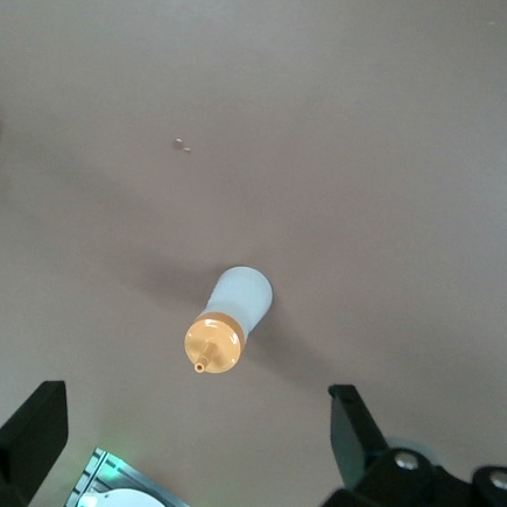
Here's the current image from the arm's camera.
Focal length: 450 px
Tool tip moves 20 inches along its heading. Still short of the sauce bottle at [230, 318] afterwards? No
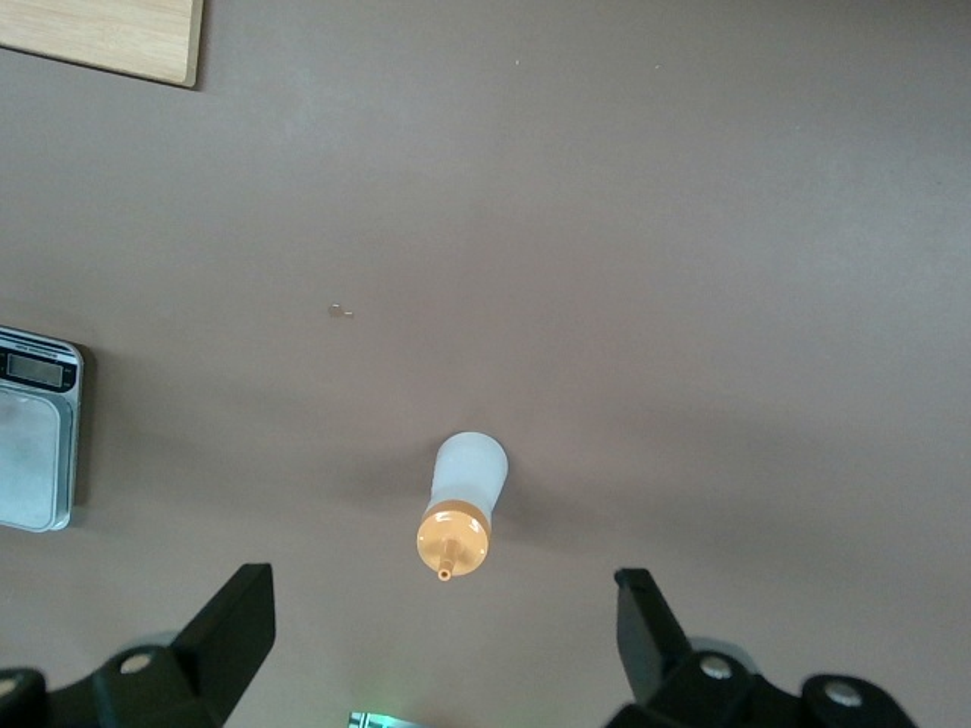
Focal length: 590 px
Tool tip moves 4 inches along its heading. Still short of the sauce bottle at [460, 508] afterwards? Yes
